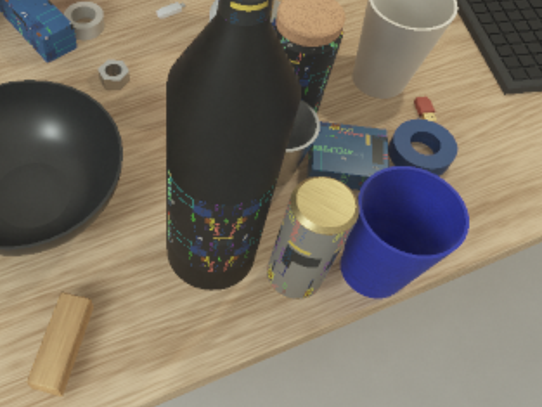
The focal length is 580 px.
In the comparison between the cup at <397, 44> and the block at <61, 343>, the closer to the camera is the block.
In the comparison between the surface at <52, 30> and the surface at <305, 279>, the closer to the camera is the surface at <305, 279>.
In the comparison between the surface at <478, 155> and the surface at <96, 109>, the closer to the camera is the surface at <96, 109>.
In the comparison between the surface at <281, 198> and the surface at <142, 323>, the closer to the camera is the surface at <142, 323>.
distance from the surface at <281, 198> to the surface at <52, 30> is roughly 13.0 inches
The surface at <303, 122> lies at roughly 23.8 inches from the camera.
